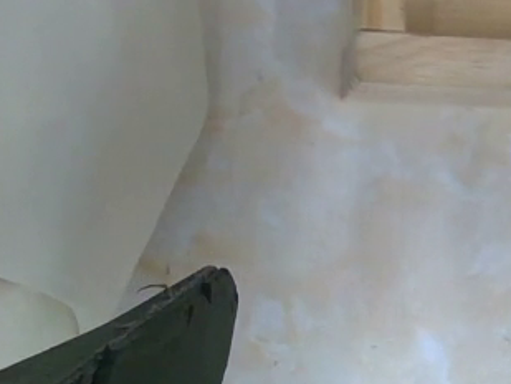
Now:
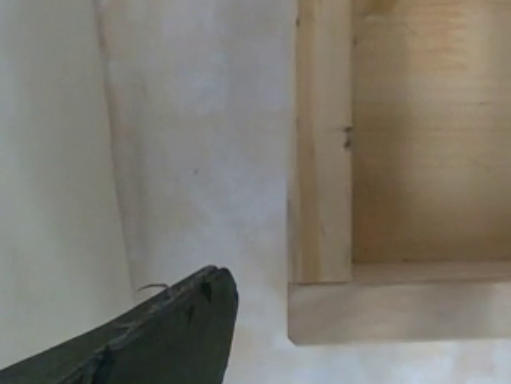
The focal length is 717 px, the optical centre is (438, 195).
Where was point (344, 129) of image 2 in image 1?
out of view
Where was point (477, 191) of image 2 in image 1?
[495, 6]
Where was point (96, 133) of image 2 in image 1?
out of view
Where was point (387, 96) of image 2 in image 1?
out of view
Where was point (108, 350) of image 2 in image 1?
on the gripper
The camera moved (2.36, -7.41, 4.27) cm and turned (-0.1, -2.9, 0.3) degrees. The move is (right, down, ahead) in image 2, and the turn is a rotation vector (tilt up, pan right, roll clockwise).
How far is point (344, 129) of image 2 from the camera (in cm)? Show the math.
Match in image 1: out of view, so can't triangulate
Estimated depth ≈ 18.4 cm
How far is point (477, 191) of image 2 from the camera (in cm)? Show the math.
Match in image 1: (495, 6)
Lens distortion: small
With the camera's turn undone = (495, 6) rotated by (0.1, 2.9, -0.3) degrees = (531, 3)
Shift in y = 3 − 191 = -188 px
Pixels from centre = 3 − 195 = -192 px
Depth = (focal length × move down − pixels from centre × move ahead) / shift = (717 × (-7.41) − (-192) × 4.27) / (-188) = (-5312.97 − (-819.84)) / (-188) = -4493.13 / (-188) = 23.9 cm
